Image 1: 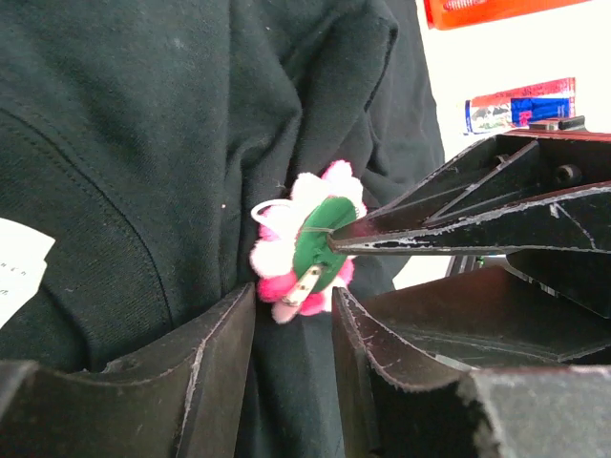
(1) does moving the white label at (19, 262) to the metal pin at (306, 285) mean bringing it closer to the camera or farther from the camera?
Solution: farther
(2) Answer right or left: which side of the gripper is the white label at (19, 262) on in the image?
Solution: left
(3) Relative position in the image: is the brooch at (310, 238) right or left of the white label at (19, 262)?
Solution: right
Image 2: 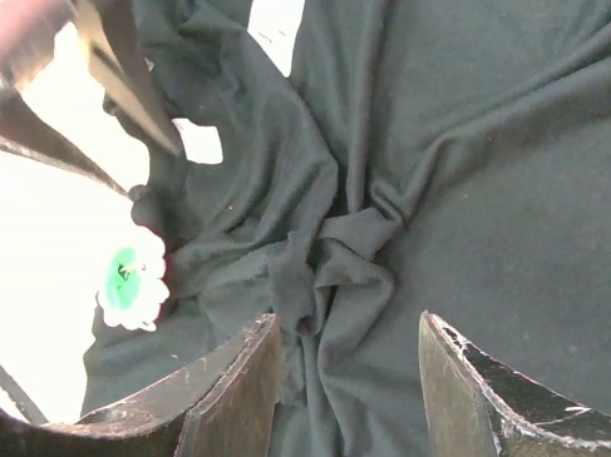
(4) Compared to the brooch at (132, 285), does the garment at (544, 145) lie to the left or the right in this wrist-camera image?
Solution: right
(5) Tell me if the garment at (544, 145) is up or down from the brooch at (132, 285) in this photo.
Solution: up
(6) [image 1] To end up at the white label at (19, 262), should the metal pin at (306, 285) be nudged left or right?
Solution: left
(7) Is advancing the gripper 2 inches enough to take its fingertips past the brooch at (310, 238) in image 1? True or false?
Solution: true
